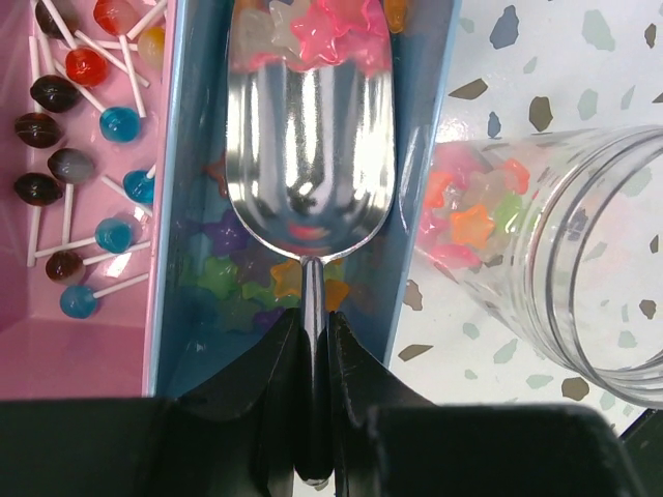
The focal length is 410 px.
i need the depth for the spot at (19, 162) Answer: 15.6 centimeters
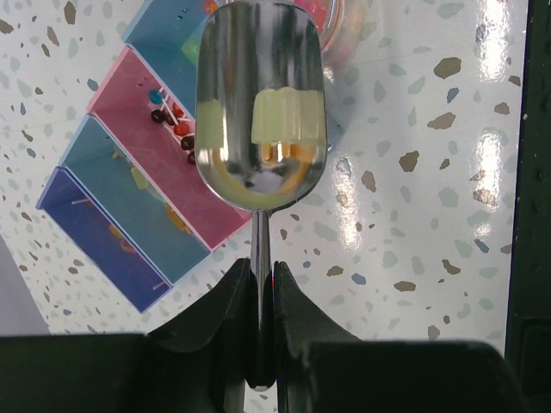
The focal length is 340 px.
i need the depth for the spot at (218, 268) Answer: 40.9 centimeters
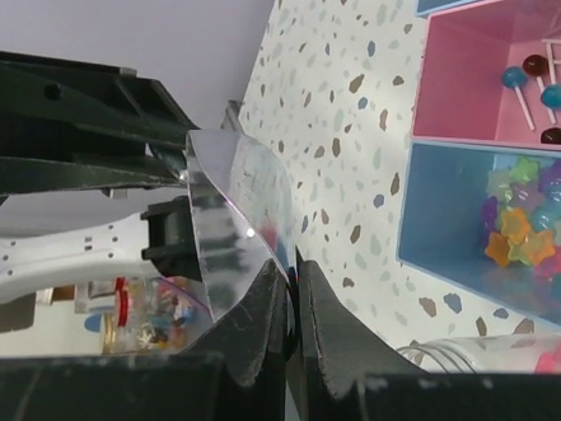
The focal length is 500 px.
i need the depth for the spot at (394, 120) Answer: 42.8 centimeters
